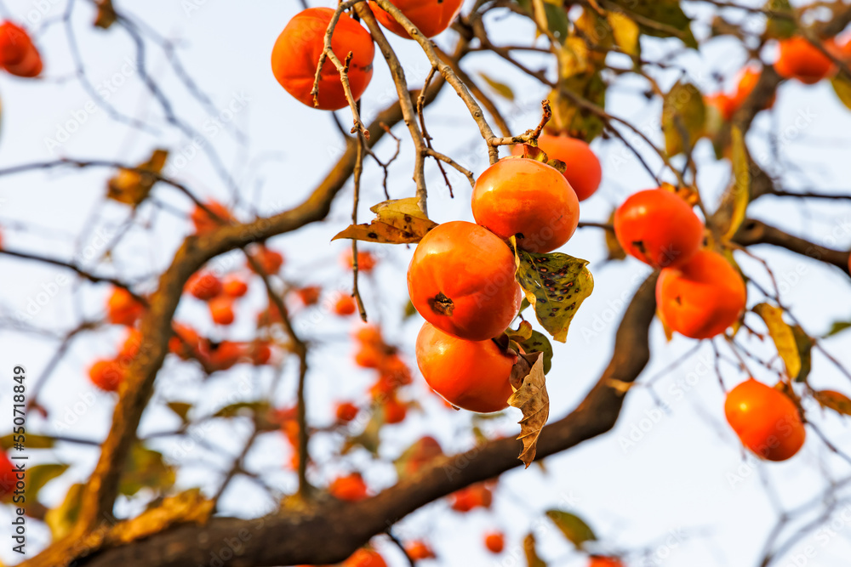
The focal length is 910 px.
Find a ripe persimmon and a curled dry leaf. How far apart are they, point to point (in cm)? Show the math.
Ripe persimmon: at (465, 280), depth ≈ 56.4 cm
Curled dry leaf: at (530, 401), depth ≈ 56.6 cm
Gap across the image ≈ 8.6 cm
Depth gap = 56.6 − 56.4 = 0.2 cm
Straight-line distance = √(gap across the image² + depth gap²) = √(8.6² + 0.2²) = 8.6 cm
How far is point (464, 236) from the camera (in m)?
0.571
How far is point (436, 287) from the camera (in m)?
0.580
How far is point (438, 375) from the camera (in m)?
0.627
